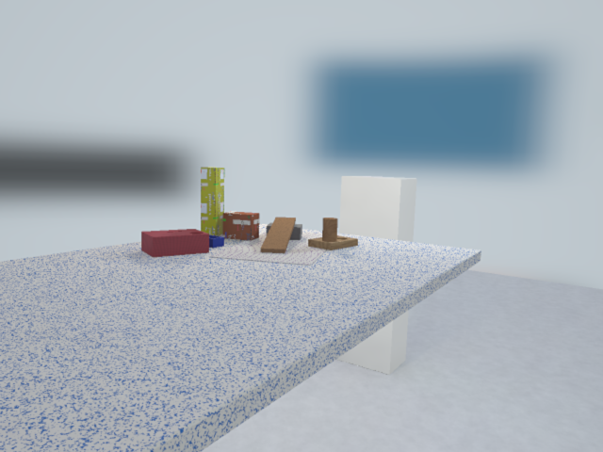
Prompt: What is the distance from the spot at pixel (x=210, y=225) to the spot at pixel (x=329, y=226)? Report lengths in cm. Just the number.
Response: 29

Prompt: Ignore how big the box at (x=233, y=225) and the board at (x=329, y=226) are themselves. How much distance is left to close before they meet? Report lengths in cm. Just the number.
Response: 15

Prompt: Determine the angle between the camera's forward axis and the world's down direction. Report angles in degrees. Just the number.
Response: 83

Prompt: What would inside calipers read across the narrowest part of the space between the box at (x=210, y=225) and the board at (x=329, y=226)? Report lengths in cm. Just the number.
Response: 23

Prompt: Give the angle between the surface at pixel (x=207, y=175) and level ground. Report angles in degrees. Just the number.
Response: 90

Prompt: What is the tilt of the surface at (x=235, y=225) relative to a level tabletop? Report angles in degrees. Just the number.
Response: 90

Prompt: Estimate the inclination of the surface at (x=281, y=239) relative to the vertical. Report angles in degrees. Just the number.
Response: 80

